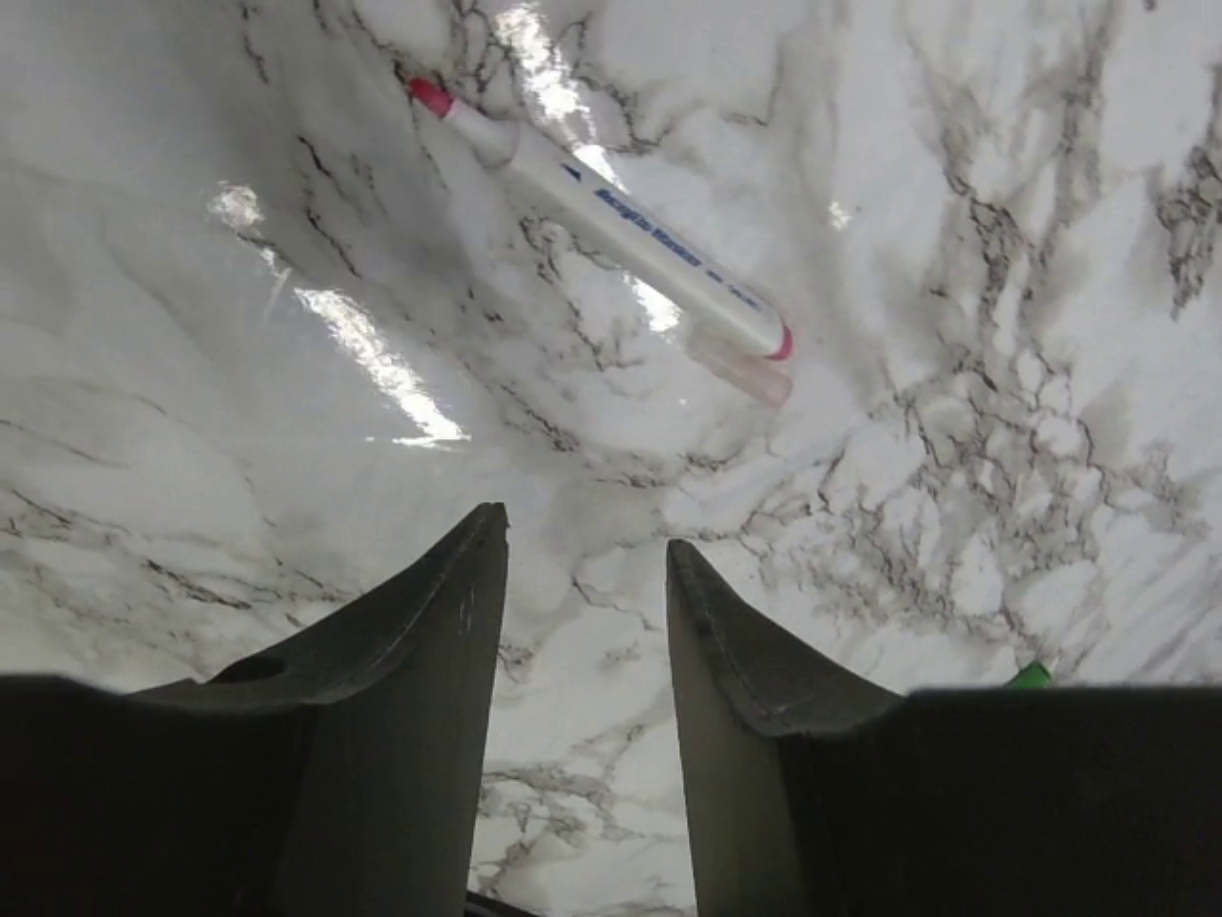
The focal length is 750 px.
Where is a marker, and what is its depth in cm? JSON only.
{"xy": [583, 201], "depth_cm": 15.3}
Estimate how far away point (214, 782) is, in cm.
4.7
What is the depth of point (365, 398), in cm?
17.8
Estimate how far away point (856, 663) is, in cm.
35.5
